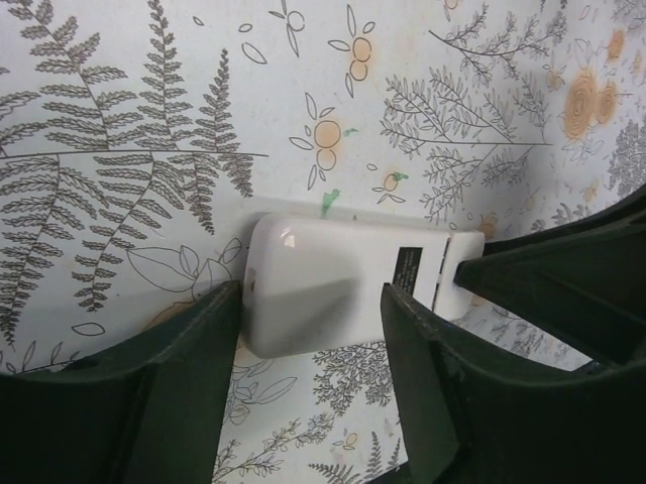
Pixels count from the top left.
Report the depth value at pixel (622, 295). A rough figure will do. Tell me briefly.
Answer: I'd say 17 cm.
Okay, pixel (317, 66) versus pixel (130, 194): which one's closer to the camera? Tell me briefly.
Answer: Pixel (130, 194), I think.
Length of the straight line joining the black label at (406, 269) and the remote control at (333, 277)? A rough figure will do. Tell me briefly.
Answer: Looks like 4 cm.
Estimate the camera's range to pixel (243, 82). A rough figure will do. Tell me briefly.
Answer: Pixel (243, 82) sits about 13 cm away.
